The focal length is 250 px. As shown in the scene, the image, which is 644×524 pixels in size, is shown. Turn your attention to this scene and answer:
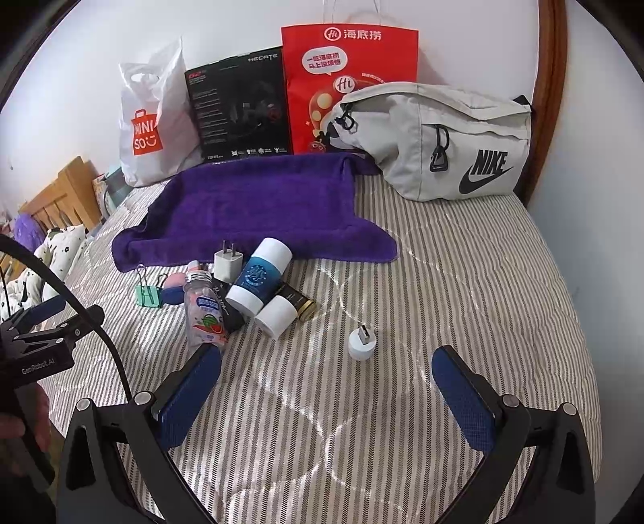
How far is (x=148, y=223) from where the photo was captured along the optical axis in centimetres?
31.1

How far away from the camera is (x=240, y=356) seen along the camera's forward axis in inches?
8.37

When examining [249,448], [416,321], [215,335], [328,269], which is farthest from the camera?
[328,269]

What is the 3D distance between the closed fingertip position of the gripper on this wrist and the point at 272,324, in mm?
95

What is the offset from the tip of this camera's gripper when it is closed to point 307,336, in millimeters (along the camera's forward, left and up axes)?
(98, 20, -22)

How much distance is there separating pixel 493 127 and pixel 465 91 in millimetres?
80

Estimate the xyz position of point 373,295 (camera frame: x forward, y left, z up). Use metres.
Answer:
(0.253, -0.048, -0.022)

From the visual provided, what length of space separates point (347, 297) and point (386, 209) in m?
0.162

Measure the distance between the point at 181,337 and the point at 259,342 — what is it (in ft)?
0.298

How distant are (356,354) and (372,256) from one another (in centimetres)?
11.7

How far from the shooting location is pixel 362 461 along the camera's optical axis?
0.500 ft

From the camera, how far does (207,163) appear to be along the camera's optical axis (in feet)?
1.594

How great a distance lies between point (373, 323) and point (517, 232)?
29.9 cm

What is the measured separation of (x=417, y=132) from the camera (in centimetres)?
27.2

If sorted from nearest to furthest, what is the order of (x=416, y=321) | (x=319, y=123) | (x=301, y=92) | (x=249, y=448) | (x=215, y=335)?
(x=249, y=448)
(x=215, y=335)
(x=416, y=321)
(x=301, y=92)
(x=319, y=123)

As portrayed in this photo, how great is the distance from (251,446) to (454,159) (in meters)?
0.407

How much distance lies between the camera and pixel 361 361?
0.682 ft

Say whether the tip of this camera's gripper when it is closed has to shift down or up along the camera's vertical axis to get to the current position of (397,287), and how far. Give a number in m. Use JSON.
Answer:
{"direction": "up", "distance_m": 0.022}

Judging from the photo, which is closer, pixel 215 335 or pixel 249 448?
pixel 249 448

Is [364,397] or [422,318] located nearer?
[364,397]

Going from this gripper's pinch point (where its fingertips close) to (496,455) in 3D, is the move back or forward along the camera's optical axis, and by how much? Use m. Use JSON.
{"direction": "back", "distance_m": 0.088}

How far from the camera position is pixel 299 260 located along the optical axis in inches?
11.26

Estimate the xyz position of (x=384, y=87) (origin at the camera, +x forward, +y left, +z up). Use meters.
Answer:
(0.251, -0.075, 0.244)

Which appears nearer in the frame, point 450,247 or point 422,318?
point 422,318

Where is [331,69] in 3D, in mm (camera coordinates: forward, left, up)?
(305, -7, 335)

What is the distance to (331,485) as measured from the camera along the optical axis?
0.463 feet

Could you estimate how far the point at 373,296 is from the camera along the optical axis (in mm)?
252
